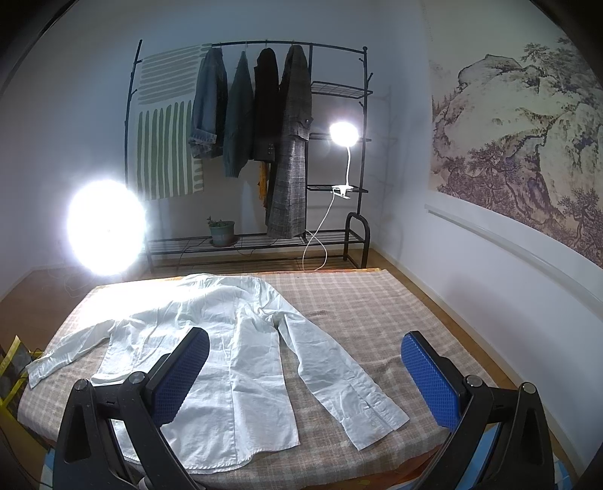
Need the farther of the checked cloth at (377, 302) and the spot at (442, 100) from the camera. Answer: spot at (442, 100)
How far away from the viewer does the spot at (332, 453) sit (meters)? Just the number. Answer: 0.265
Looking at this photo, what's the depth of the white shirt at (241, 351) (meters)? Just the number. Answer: 0.449
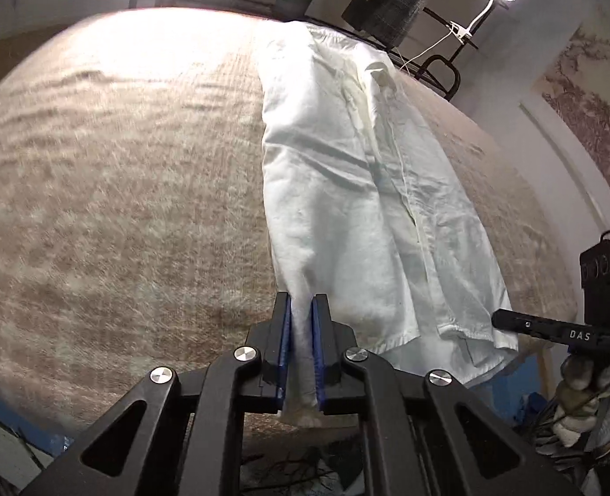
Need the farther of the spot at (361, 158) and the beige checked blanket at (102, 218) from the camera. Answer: spot at (361, 158)
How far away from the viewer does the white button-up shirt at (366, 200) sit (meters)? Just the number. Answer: 0.175
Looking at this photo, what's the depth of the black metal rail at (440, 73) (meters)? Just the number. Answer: 1.101
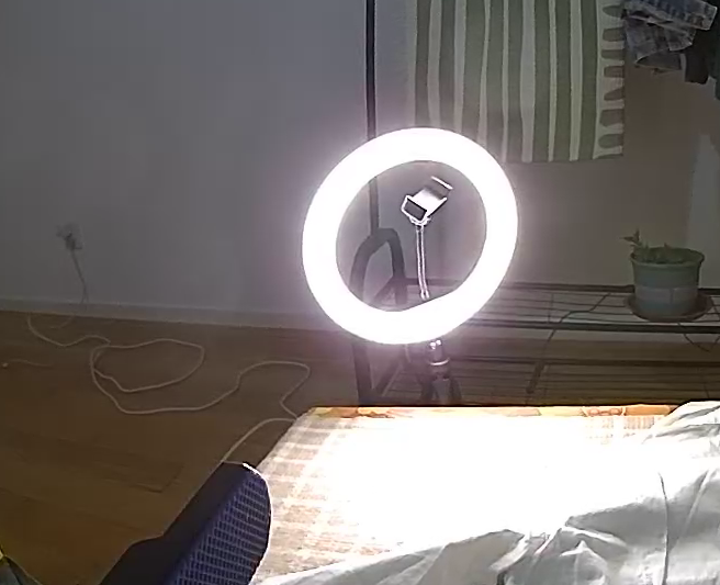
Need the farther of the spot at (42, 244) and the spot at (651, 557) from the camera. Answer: spot at (42, 244)
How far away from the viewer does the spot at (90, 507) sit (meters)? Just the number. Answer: 1.393
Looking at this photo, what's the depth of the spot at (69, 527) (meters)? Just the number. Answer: 1.329
